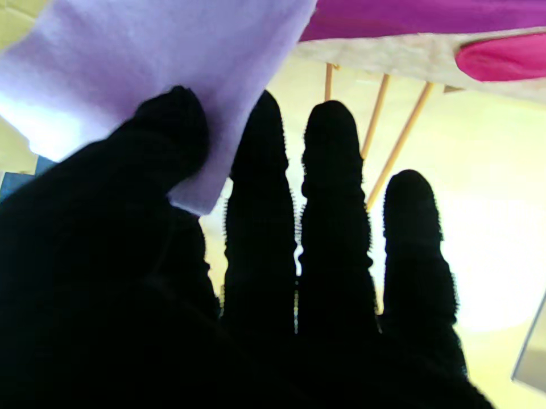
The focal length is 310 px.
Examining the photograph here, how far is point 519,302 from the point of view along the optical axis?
46.3cm

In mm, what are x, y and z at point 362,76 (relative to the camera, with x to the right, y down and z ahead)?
(146, -210, 515)

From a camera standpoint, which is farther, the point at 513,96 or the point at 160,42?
the point at 513,96

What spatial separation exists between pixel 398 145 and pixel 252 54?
1.522 ft

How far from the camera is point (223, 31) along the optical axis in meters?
0.096

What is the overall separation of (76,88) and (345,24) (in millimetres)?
305

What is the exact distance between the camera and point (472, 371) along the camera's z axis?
0.490 metres

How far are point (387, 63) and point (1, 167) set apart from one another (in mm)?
483

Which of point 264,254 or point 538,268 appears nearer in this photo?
point 264,254

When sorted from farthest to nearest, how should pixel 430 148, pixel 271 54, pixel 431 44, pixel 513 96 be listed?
pixel 430 148 → pixel 513 96 → pixel 431 44 → pixel 271 54

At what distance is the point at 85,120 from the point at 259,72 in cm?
6.6

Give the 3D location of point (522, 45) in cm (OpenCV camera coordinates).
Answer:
(22.3, -14.2, 28.4)

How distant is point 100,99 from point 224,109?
47mm

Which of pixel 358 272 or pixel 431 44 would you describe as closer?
pixel 358 272

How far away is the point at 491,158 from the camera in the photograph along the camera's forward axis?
1.522 ft

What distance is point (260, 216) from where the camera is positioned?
107 millimetres

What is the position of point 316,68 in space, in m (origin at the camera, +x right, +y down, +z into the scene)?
(0.075, -0.238, 0.544)

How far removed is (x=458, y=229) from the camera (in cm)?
48.5

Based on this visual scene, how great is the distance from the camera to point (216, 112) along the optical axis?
0.324 ft

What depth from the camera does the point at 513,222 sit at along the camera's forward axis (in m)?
0.460

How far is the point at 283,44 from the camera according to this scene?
96 millimetres

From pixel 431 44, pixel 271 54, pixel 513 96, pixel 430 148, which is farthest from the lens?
pixel 430 148
